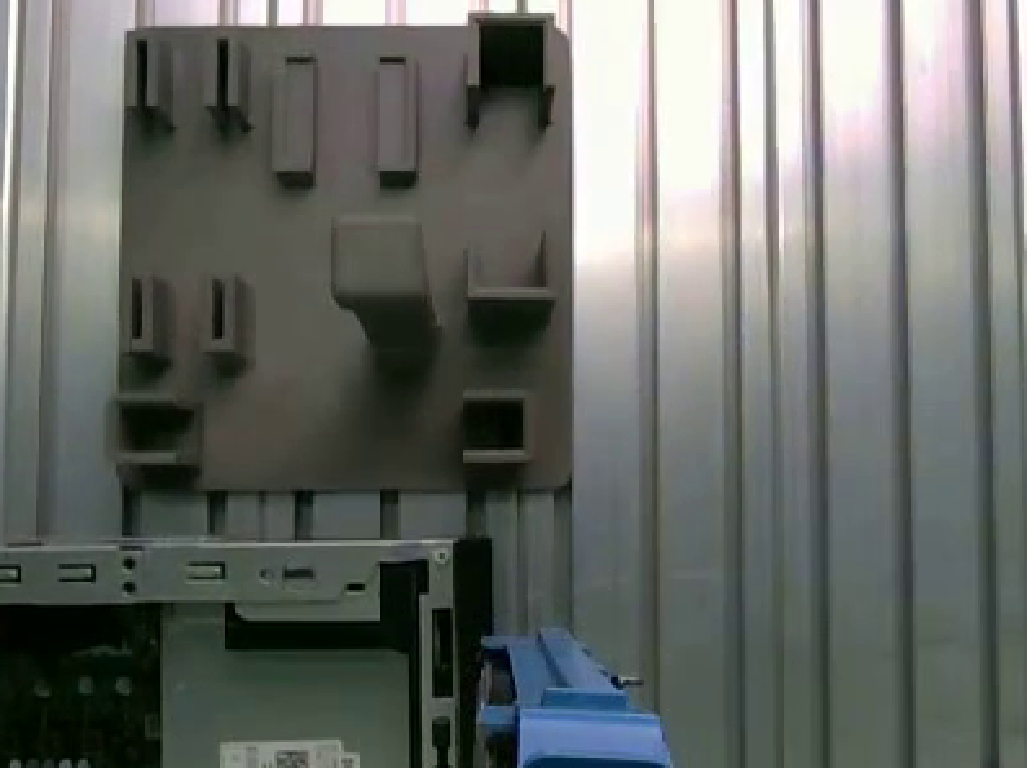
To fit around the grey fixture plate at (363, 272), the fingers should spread 206 mm.
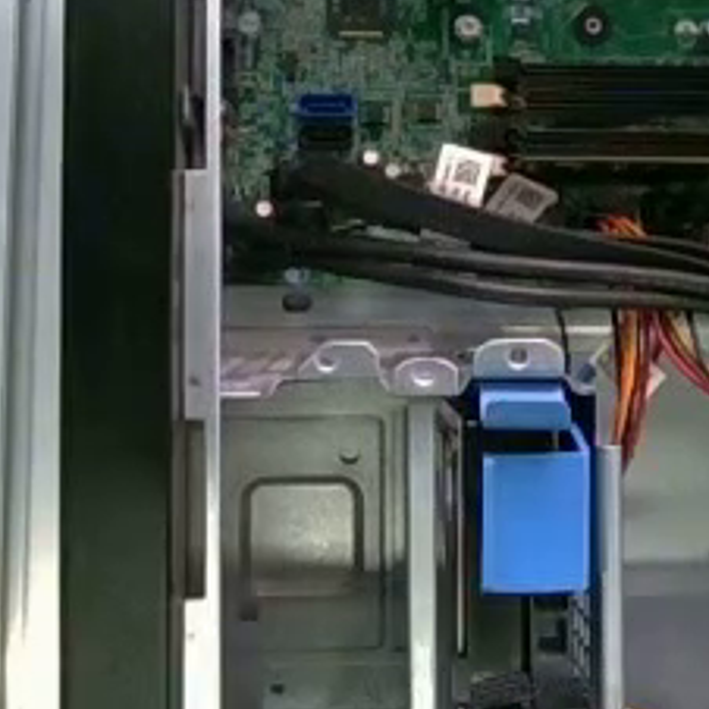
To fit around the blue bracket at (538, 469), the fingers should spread 21 mm.
